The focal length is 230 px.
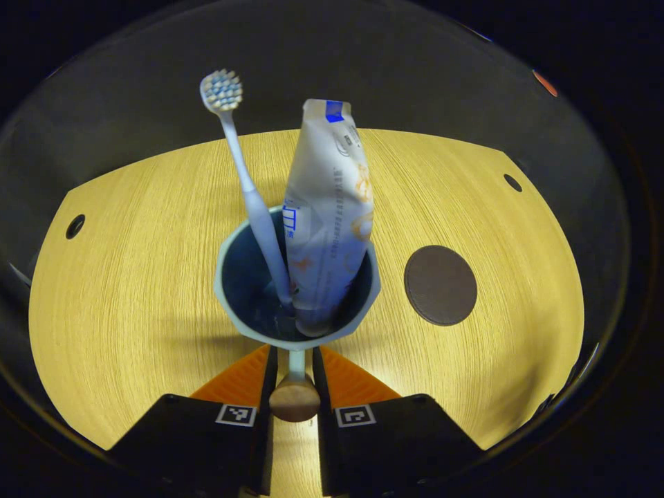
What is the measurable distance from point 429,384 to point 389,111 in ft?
1.61

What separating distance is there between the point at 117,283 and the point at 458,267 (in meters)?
0.44

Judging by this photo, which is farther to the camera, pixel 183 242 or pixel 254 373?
pixel 183 242

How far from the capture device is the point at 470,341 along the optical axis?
7.67 inches

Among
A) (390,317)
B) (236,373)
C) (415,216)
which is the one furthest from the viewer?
(415,216)

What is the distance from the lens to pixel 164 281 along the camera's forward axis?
0.656 feet

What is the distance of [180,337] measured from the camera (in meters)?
0.17

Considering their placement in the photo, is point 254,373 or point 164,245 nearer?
point 254,373

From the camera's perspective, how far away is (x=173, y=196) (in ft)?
0.87

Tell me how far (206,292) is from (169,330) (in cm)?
6.8

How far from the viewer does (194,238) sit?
0.764ft

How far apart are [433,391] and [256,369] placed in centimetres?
18.5

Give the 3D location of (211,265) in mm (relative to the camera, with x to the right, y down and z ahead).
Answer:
(-132, 21, 217)

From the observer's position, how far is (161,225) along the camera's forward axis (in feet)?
0.78

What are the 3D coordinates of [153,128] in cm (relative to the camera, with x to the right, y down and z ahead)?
(-30.3, -25.2, 23.9)

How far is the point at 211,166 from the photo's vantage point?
0.30 meters

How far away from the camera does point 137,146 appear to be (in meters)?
0.25
